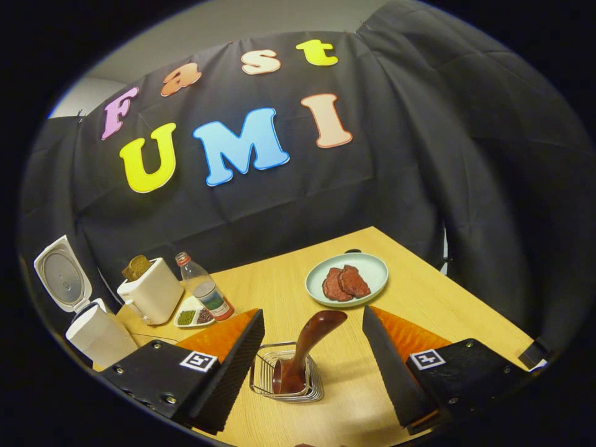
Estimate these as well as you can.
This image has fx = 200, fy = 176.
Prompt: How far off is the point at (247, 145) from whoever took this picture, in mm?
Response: 728 mm

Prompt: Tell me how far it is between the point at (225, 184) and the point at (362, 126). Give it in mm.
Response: 632 mm

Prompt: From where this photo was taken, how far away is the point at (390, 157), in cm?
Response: 73.1 cm

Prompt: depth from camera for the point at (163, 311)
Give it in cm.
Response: 44.5 cm

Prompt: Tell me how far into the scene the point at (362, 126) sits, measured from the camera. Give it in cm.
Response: 73.4 cm

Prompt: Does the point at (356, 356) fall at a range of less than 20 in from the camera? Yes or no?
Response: yes

